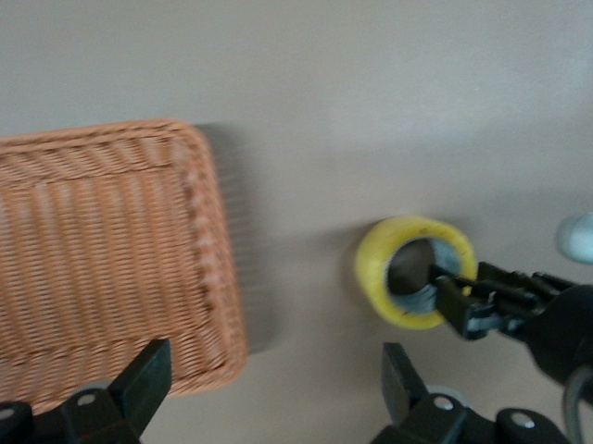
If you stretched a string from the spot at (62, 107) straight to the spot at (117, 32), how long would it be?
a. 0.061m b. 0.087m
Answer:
b.
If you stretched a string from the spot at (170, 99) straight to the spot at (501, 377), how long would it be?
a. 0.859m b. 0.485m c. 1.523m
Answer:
b.
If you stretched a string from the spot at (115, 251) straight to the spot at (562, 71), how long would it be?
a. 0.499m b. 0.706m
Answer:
a.
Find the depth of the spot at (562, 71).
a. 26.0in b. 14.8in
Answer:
b.
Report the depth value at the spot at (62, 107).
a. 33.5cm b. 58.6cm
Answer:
a.
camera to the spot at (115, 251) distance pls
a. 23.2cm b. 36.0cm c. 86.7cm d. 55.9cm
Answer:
b.
